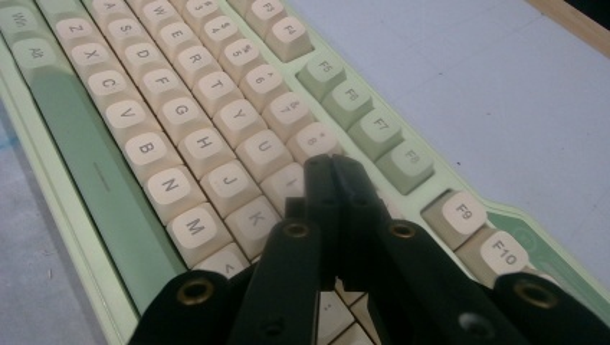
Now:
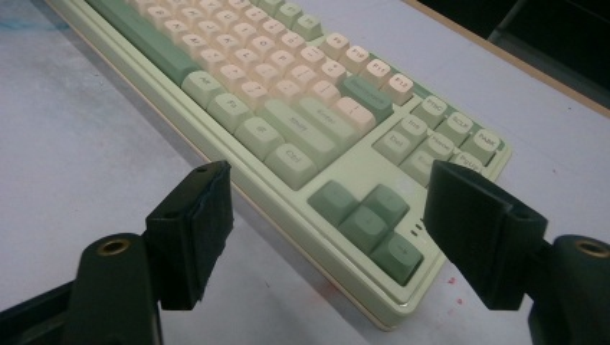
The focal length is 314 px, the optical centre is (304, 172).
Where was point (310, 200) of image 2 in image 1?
out of view
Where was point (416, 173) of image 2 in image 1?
out of view
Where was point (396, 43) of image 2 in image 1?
[542, 122]
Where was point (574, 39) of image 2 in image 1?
out of view
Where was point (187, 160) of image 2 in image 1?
out of view
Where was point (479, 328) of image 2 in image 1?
out of view
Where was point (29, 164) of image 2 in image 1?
out of view
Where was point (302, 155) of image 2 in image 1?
out of view
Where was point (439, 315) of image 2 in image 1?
out of view
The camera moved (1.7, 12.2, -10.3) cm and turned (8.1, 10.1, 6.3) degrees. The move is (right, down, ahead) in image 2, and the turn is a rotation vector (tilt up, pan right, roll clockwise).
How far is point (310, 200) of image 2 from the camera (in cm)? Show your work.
In image 1: out of view, so can't triangulate
Estimated depth ≈ 15.1 cm
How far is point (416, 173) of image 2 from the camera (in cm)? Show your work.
In image 1: out of view, so can't triangulate
Estimated depth ≈ 17.2 cm
